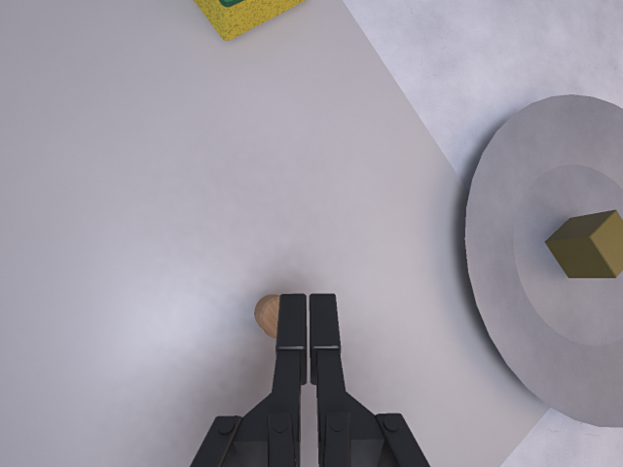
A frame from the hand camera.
> Range to the cube at pixel 589,245 in m?
0.232
> Can you estimate how far the cube at pixel 589,245 is from the plate at pixel 520,271 in m?
0.045
> Give me the direct distance from the surface at 247,213 to the cylinder at pixel 268,314. Use m.
0.068
> Which is the more faraway one, the cylinder at pixel 268,314 or the plate at pixel 520,271?
plate
